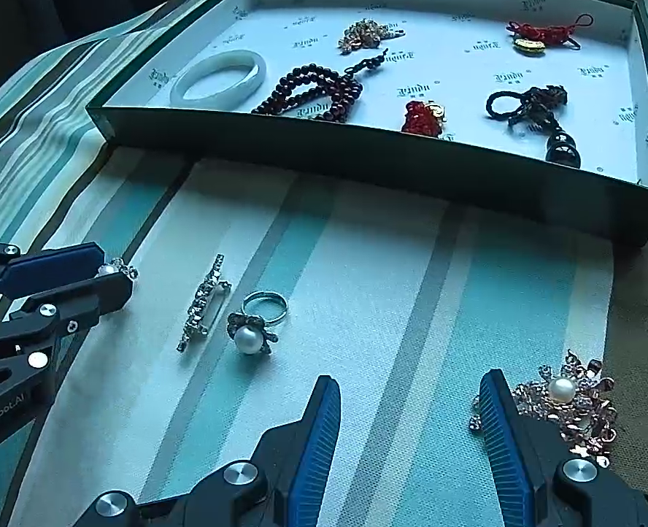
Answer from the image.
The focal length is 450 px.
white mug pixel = not in the image
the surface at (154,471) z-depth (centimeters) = 15.2
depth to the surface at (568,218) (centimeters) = 16.5
